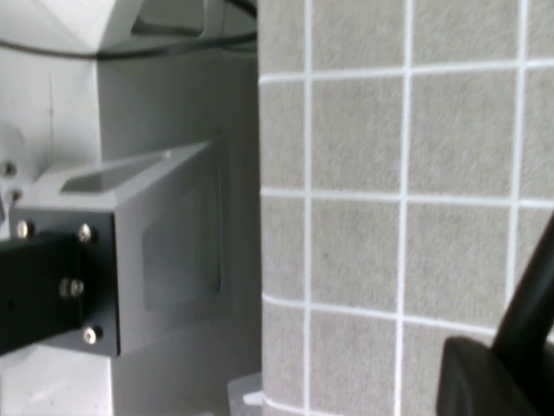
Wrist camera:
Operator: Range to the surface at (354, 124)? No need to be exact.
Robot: The depth is 22 cm.
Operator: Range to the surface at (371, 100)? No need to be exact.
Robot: The depth is 22 cm.
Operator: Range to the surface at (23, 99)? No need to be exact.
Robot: The depth is 28 cm.
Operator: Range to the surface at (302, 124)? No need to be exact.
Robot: The depth is 23 cm.
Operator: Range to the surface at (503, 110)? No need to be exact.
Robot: The depth is 20 cm.
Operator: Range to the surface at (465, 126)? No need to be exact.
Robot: The depth is 21 cm.
